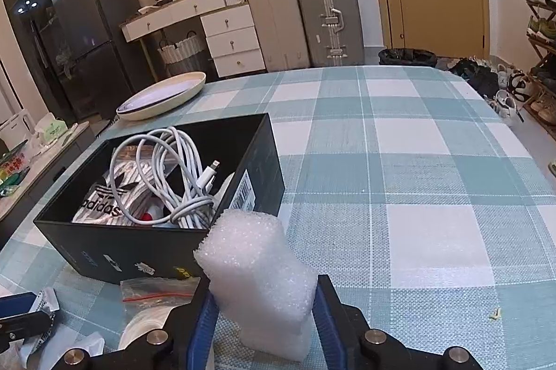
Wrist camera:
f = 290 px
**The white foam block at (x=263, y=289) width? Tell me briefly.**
Looks like 3.8 centimeters.

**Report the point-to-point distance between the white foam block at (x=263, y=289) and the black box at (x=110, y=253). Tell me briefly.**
Estimated: 12.2 centimeters.

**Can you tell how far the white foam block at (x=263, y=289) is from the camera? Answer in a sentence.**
I'd estimate 10.1 centimeters.

